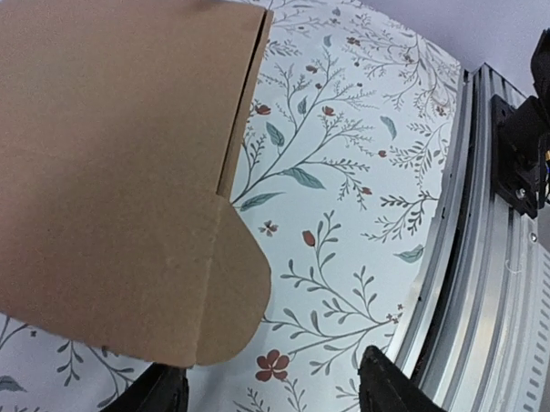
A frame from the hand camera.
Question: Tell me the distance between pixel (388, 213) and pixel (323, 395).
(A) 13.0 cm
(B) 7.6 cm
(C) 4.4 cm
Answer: A

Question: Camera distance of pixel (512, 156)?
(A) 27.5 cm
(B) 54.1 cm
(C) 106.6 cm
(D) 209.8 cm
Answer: A

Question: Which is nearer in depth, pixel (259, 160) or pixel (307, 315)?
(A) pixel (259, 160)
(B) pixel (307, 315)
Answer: B

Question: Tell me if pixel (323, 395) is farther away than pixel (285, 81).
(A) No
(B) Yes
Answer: A

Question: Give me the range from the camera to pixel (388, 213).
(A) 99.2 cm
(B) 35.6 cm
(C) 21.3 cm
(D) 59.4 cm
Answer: C

